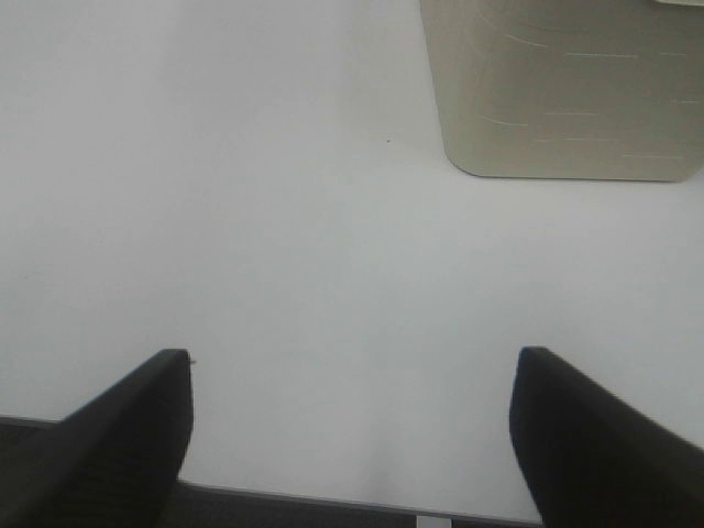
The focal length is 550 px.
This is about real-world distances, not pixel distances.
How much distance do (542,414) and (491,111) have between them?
308 millimetres

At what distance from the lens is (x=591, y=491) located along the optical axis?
89mm

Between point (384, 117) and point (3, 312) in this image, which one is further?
point (384, 117)

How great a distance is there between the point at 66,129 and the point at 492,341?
0.358 meters

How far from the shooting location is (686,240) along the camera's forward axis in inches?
16.49

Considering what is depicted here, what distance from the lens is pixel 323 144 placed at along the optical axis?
44.7 cm

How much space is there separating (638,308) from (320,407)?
22.9 cm

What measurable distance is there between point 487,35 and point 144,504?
32.6cm

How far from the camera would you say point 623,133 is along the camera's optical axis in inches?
15.60

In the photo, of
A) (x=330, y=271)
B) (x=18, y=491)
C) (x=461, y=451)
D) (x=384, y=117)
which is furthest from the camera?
(x=384, y=117)

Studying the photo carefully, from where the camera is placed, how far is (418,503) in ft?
1.005

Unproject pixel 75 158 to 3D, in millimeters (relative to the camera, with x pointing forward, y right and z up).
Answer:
(419, -209, 65)

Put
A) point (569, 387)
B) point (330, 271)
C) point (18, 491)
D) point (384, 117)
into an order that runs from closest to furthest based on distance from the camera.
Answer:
point (18, 491) → point (569, 387) → point (330, 271) → point (384, 117)

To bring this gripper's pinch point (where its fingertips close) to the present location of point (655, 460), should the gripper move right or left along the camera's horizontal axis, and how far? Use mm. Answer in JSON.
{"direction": "right", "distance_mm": 41}

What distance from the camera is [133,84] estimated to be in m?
0.467

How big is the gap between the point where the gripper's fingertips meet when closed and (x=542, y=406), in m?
0.039

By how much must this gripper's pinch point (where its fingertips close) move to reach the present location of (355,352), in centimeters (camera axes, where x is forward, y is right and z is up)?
(23.1, 0.2, -3.7)

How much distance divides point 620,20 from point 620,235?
0.166 m

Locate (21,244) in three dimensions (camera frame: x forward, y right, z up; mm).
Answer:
(376, -224, 0)

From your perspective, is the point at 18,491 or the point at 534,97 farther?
the point at 534,97

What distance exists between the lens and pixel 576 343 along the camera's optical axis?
36.6cm

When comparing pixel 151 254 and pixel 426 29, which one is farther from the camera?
pixel 426 29

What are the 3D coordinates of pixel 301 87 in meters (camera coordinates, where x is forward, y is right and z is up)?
(0.481, -0.044, 0.138)

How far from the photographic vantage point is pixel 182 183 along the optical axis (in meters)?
0.415

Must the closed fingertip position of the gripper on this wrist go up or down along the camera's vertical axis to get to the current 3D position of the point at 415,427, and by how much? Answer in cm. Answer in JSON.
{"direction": "down", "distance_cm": 7.7}

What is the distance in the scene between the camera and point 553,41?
1.077ft
